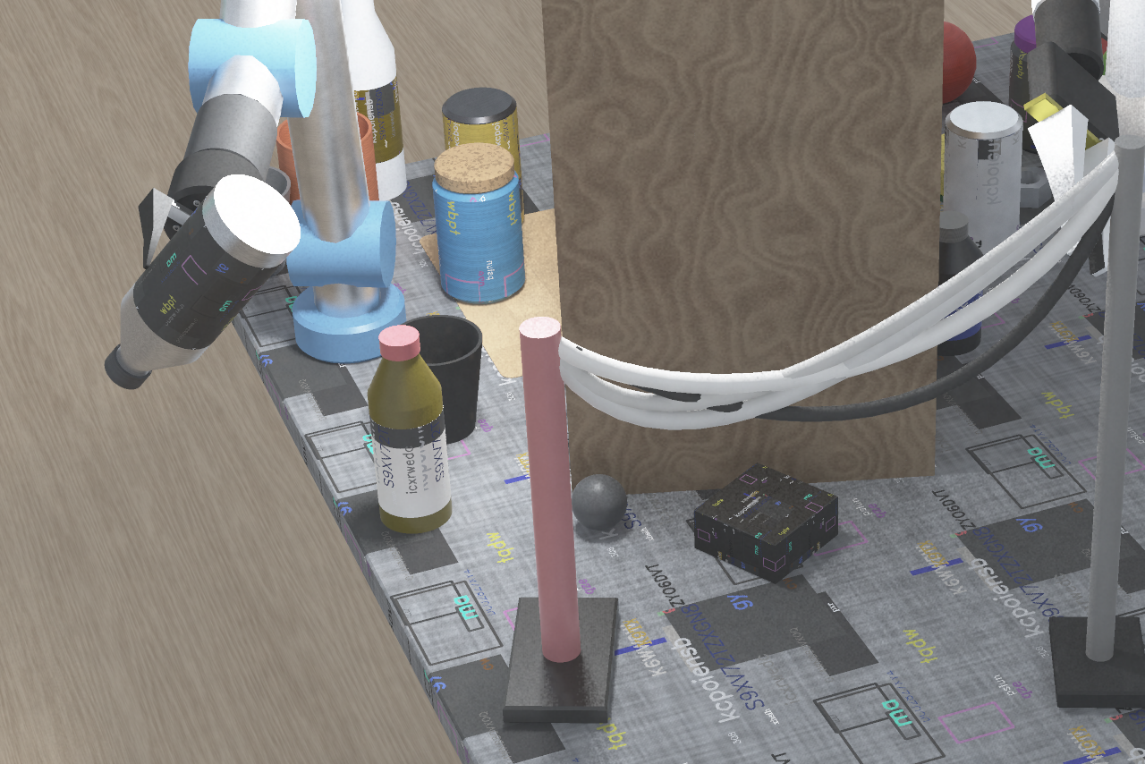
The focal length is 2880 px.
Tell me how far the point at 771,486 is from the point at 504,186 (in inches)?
16.36

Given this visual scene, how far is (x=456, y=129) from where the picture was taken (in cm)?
252.4

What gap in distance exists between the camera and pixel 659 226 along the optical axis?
82.99 inches

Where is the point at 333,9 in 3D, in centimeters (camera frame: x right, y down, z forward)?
(-18.5, -28.9, 223.4)

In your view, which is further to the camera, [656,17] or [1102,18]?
[1102,18]

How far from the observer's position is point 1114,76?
2.48 metres

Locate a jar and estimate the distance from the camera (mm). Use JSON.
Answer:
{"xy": [479, 223], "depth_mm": 2436}

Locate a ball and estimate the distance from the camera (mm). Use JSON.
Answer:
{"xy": [598, 502], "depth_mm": 2170}

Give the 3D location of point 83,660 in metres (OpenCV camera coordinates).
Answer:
(-0.531, 0.302, 3.130)

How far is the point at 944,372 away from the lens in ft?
7.74

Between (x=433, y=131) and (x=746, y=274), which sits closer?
(x=746, y=274)

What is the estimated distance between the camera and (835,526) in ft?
7.11

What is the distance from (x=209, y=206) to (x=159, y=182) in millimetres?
2220

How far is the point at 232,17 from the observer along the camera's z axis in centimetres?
209.3

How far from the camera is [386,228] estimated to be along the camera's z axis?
2394 mm

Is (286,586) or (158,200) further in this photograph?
(286,586)

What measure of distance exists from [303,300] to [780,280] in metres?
0.49

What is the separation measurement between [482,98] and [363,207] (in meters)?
0.23

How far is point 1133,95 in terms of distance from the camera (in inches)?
97.43
